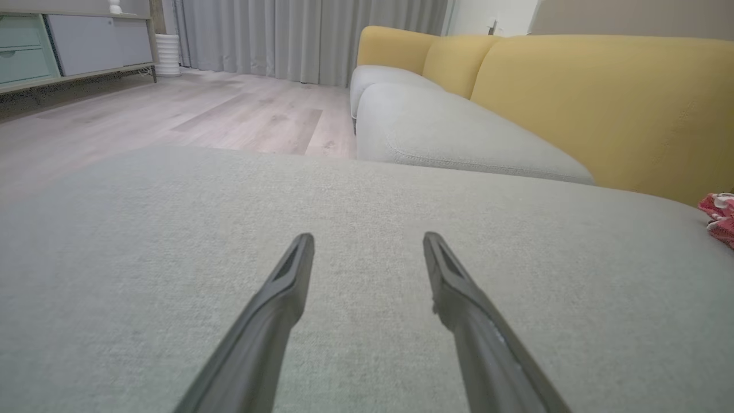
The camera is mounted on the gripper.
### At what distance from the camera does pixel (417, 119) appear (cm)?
It's about 79.3 cm away.

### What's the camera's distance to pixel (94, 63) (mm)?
Roughly 1714 mm.

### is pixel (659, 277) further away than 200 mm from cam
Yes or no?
Yes.

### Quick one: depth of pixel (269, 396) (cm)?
About 6.4 cm from the camera.

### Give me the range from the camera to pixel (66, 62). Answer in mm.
Close to 1517 mm.

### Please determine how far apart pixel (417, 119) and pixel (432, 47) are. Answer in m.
roughly 2.050 m

